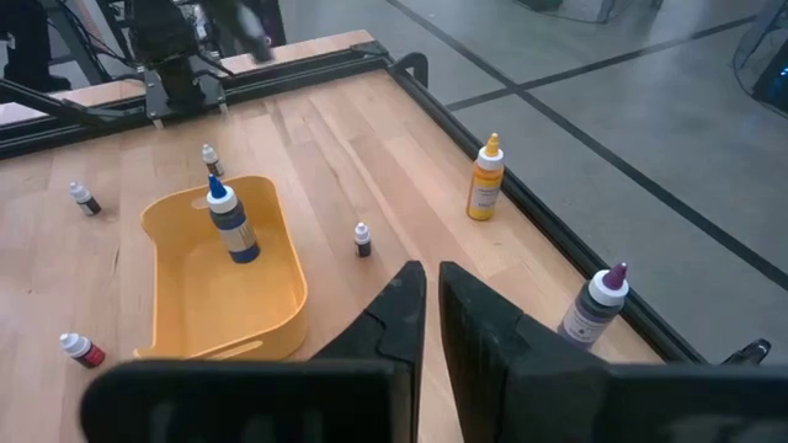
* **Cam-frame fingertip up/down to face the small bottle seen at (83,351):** down
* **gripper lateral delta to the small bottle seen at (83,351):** left by 0.30 meters
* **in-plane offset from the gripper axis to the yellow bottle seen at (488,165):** right by 0.10 meters, down by 0.04 meters
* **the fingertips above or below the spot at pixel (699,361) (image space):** above
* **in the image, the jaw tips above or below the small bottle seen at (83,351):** above
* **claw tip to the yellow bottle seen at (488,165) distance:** 0.36 meters
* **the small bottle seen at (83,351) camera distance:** 0.37 meters
